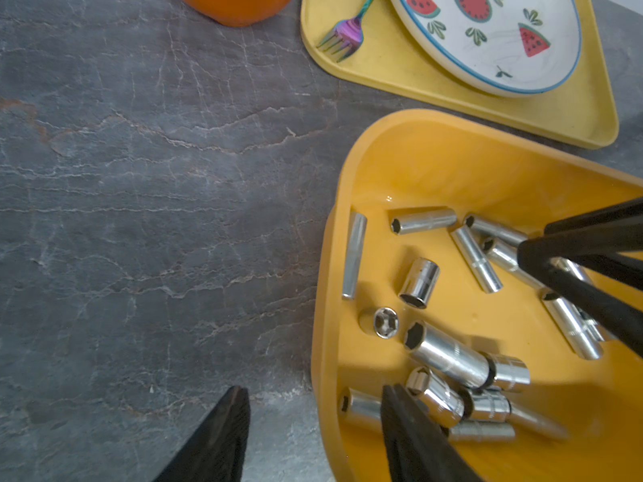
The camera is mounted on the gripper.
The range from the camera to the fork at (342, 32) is 20.2 cm.
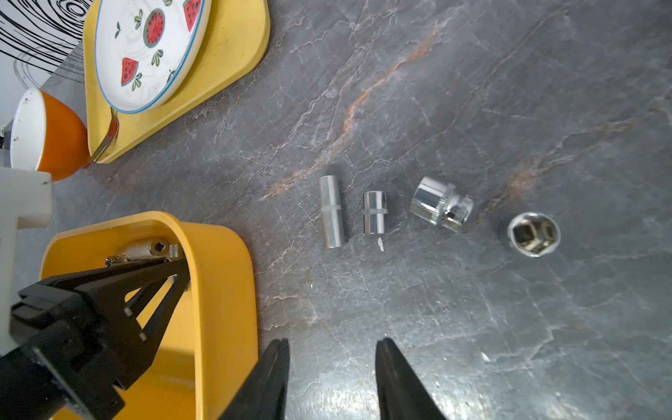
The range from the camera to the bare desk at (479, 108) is 14.8 cm.
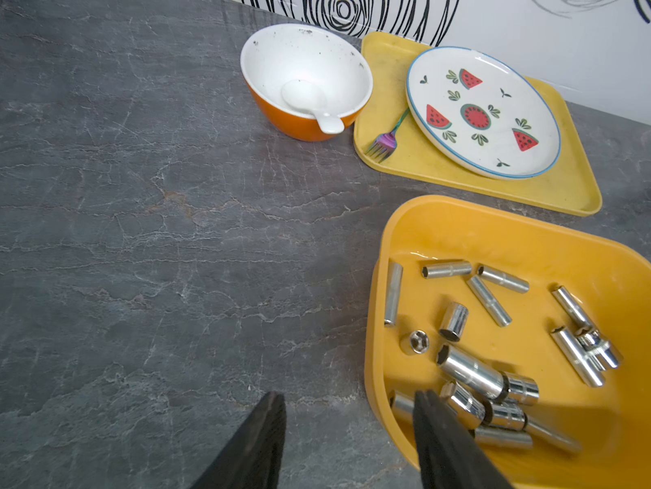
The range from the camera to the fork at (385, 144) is 28.8 cm.
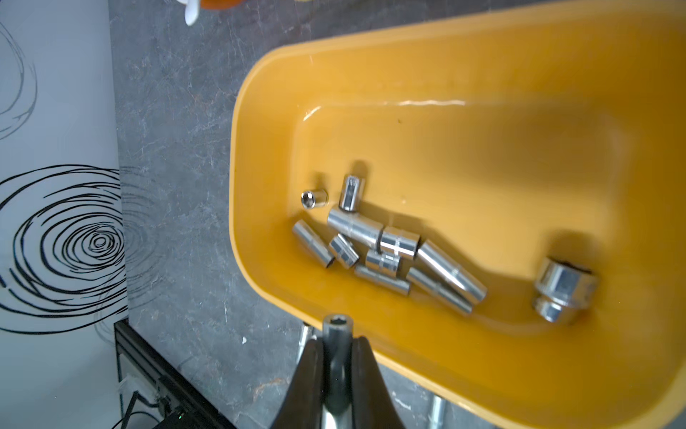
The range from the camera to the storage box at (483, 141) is 15.3 cm.
